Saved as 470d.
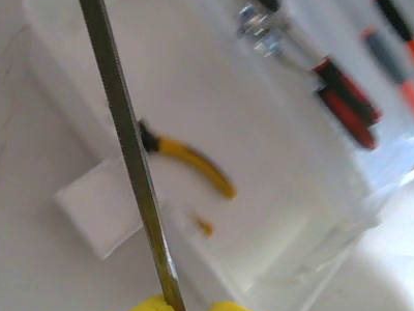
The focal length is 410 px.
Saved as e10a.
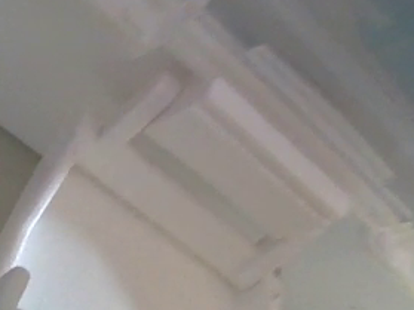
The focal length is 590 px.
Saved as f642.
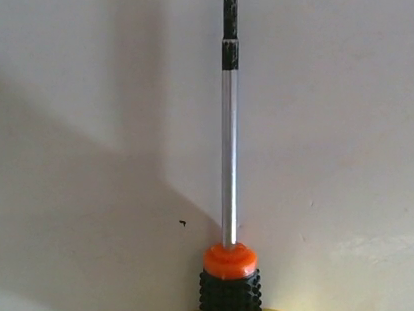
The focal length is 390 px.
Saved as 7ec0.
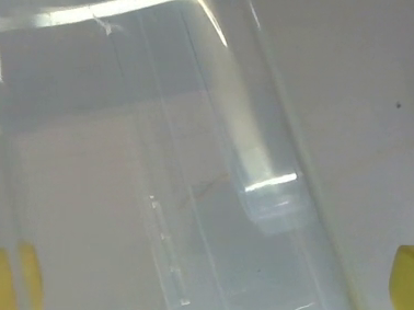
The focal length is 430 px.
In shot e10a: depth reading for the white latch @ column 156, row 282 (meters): 0.10
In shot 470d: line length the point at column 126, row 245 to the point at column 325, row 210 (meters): 0.20
